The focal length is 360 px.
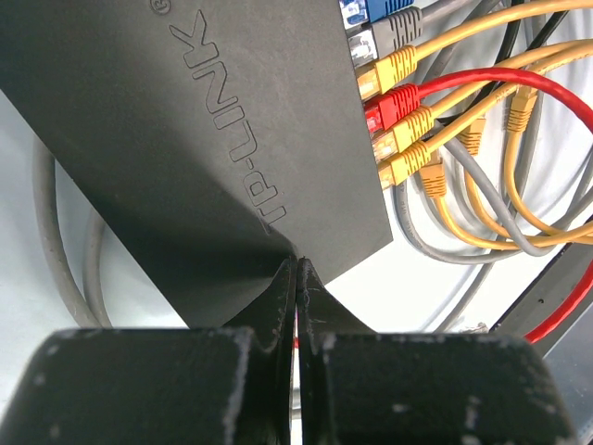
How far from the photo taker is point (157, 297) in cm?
16.4

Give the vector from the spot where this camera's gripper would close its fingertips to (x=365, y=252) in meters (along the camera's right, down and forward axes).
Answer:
(0.031, -0.006, 0.009)

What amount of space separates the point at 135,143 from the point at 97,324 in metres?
0.084

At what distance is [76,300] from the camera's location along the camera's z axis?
0.453 ft

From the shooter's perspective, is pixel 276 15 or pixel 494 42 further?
pixel 494 42

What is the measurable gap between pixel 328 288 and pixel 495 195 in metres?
0.103

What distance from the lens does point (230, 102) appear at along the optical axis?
11.1 centimetres

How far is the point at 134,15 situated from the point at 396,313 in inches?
8.70

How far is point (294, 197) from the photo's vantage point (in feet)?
0.439

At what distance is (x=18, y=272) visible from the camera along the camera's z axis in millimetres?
135

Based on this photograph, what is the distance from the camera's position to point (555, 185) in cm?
27.2

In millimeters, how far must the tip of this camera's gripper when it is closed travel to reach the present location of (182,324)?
67

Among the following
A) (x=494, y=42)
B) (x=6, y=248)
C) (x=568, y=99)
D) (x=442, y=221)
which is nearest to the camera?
(x=6, y=248)

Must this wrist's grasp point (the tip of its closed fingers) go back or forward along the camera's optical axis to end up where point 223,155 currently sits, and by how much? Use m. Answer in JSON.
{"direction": "back", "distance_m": 0.032}

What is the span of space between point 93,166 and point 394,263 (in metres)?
0.176

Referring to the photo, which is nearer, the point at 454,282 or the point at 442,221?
the point at 442,221

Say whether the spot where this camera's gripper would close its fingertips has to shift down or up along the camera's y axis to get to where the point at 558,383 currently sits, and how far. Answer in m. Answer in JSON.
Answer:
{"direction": "down", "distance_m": 0.179}

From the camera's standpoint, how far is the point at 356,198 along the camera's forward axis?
14.6 cm

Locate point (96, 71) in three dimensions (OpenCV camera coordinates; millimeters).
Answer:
(-52, -40, 93)

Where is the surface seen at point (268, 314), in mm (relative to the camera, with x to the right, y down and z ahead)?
(-8, 22, 90)

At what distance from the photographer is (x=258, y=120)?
0.385 ft

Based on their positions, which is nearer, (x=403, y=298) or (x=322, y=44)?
(x=322, y=44)

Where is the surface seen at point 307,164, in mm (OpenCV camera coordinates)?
(3, -22, 131)

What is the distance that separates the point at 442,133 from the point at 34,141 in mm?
162

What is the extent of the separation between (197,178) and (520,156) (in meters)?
0.222

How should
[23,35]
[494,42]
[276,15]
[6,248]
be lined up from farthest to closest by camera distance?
1. [494,42]
2. [6,248]
3. [276,15]
4. [23,35]

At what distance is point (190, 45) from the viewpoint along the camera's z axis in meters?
0.100
